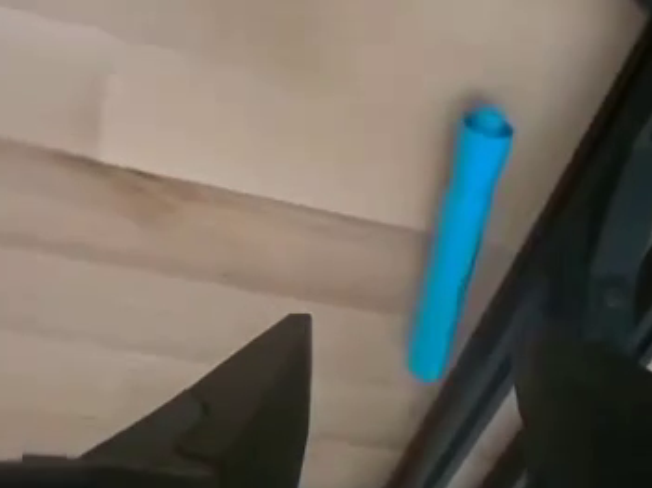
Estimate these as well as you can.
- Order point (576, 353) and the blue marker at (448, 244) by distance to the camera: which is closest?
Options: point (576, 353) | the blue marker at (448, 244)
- point (576, 353)
